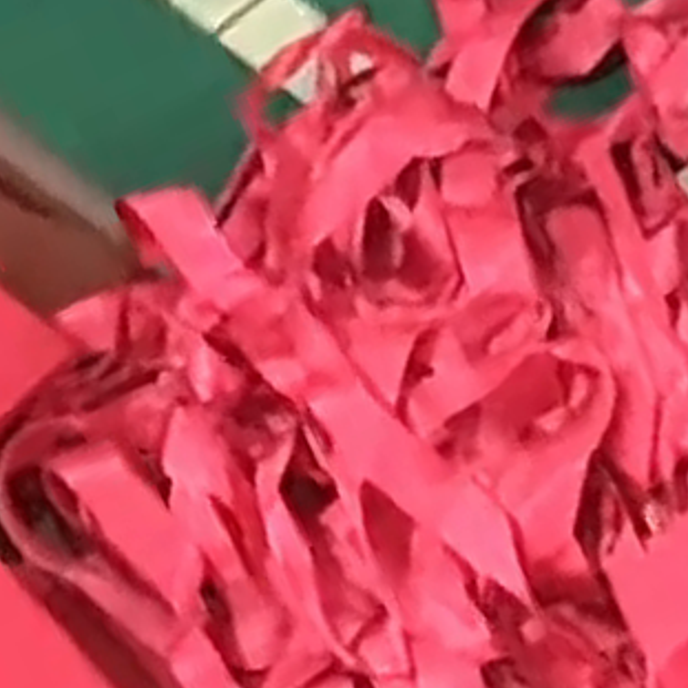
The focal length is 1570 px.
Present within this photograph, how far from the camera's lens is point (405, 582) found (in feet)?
1.575

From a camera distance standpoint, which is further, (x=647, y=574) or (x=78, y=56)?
(x=78, y=56)

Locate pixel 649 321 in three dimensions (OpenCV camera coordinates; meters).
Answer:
(0.099, -0.007, 0.503)

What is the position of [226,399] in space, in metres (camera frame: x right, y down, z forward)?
(-0.039, 0.019, 0.538)

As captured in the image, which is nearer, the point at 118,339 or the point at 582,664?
the point at 582,664

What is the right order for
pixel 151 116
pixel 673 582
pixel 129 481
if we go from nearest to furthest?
pixel 673 582 < pixel 129 481 < pixel 151 116

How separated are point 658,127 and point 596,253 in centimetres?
10.8

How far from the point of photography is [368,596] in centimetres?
49.4

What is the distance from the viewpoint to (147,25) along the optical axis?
26.40 inches

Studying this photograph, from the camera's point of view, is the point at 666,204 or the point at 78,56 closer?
the point at 666,204

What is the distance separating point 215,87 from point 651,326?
0.752 ft

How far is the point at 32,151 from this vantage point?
2.092ft

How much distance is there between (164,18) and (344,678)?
312mm

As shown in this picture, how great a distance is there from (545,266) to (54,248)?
0.640 feet

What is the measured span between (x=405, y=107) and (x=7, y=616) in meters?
0.215

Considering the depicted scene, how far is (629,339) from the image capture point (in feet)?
1.628

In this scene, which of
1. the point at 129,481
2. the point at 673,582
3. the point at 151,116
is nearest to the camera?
the point at 673,582

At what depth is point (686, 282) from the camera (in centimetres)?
53.4

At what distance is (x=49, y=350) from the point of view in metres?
0.548

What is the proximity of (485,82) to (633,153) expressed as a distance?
2.72 inches

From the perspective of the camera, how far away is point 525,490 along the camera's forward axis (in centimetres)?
48.9

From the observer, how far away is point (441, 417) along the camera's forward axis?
48.6 centimetres

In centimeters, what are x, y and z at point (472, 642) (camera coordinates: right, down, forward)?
(3.9, 9.0, 47.0)
